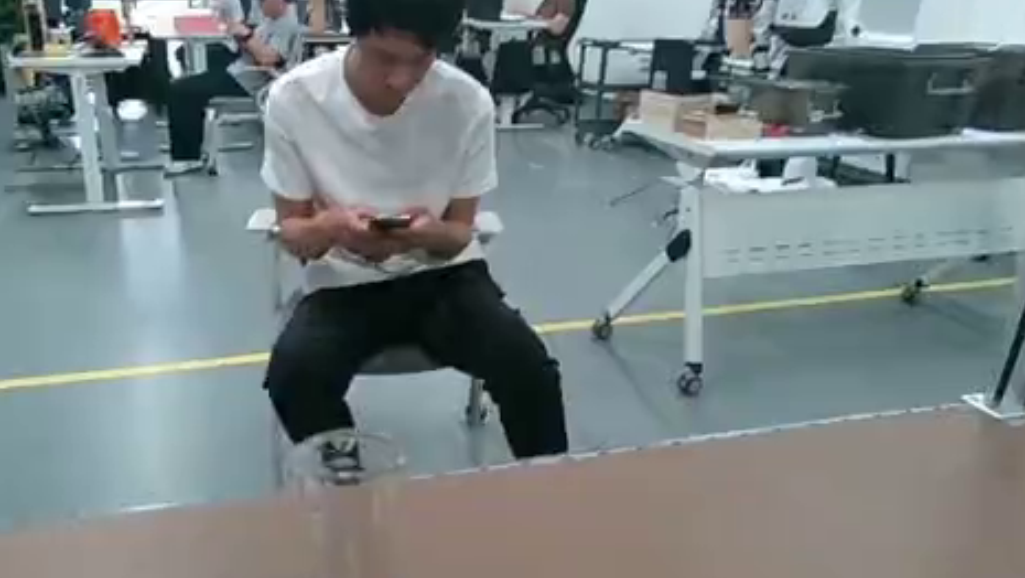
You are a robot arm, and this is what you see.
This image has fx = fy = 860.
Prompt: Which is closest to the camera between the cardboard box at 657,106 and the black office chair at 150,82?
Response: The cardboard box.

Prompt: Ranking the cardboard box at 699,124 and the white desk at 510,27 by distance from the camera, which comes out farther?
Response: The white desk.

